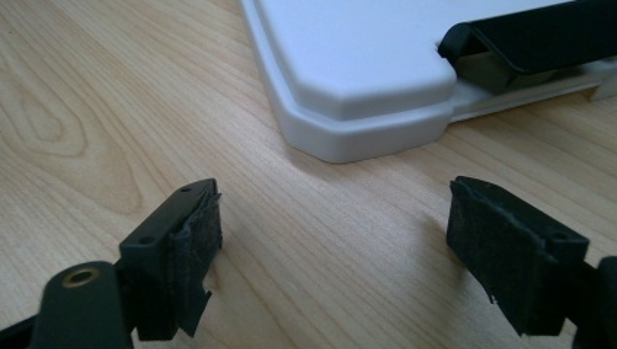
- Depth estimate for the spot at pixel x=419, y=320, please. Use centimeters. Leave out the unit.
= 9.0
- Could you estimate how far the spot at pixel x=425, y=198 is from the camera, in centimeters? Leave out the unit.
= 11.0
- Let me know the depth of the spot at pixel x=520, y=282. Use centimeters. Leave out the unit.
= 6.4
